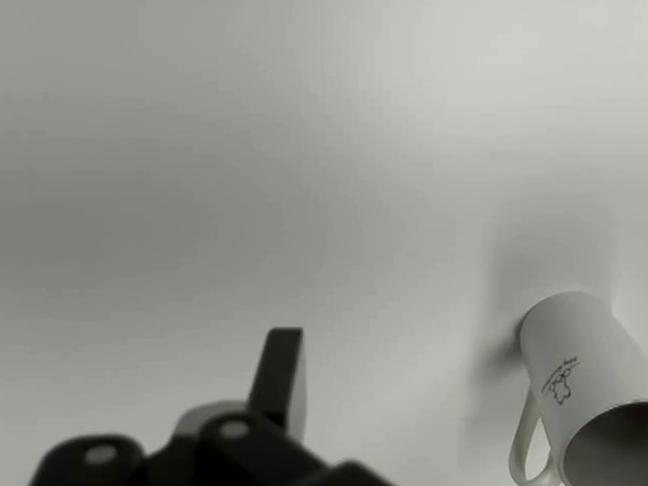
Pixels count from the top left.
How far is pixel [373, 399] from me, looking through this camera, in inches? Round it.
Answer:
22 in
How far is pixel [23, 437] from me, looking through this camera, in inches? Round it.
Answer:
23 in
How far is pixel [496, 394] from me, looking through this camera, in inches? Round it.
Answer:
22 in
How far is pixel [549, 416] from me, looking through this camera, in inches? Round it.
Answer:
18 in
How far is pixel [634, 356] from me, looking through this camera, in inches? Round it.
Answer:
18 in
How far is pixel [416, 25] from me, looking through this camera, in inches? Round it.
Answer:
17 in
